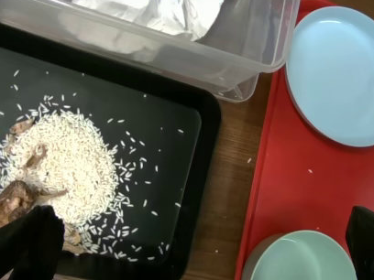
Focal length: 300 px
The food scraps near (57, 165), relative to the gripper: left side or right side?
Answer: left
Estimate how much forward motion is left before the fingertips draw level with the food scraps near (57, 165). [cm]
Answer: 15.9
